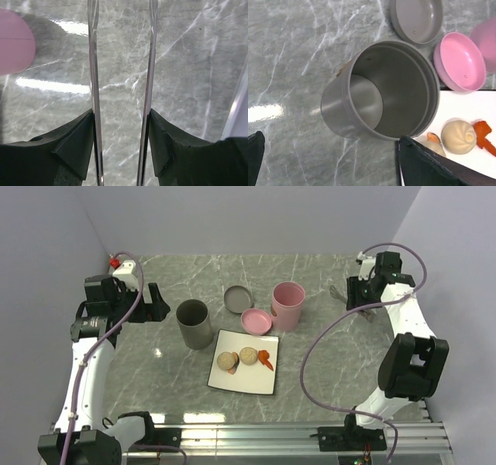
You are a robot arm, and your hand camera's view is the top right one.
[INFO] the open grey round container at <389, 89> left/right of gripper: Right.
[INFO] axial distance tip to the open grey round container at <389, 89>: 17.5 centimeters.
